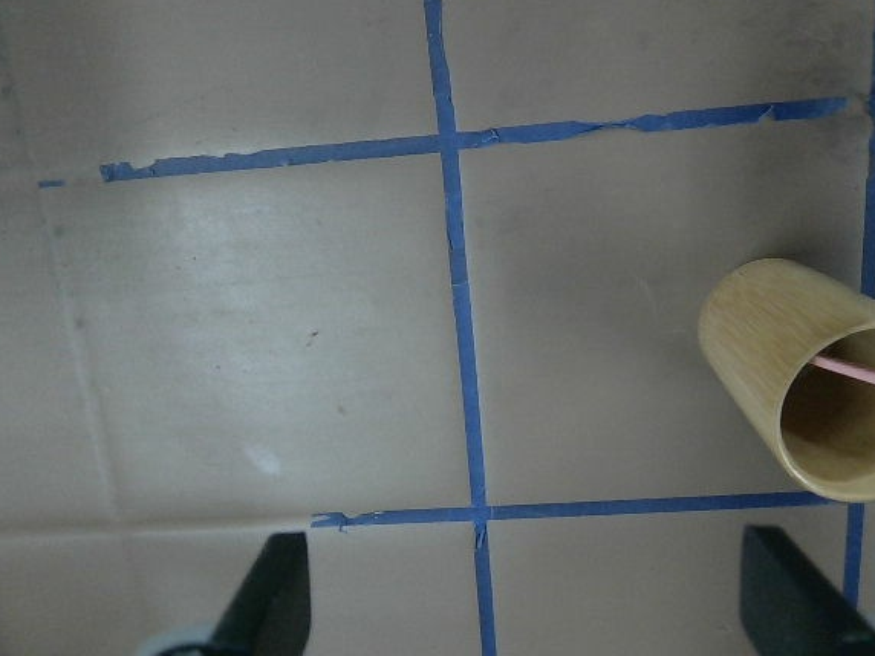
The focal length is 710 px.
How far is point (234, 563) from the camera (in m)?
0.48
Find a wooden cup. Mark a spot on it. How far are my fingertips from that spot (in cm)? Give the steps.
Where the fingertips would meet: pixel (521, 550), depth ~ 16.0 cm
Wooden cup: pixel (854, 441), depth ~ 34.4 cm
Ahead = object depth - fingertip depth = 34.4 - 16.0 = 18.4 cm
Right of the fingertips ~ 17.5 cm
Down from the fingertips ~ 1.6 cm
Total distance = sqrt(ahead**2 + right**2 + down**2) = sqrt(18.4**2 + 17.5**2 + 1.6**2) = 25.4 cm
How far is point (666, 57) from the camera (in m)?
0.39
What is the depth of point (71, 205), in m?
0.43
